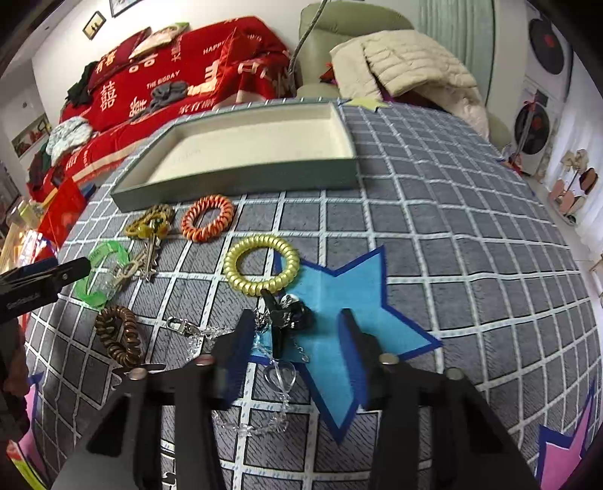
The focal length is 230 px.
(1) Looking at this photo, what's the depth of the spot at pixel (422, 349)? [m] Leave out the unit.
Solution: 0.122
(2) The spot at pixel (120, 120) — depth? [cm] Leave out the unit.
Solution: 122.9
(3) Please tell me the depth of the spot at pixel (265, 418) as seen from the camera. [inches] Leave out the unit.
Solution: 4.2
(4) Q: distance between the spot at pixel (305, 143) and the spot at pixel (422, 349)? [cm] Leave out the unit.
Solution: 27.4
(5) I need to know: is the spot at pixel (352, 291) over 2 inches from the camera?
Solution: yes
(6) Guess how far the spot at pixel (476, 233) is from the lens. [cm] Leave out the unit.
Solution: 17.3
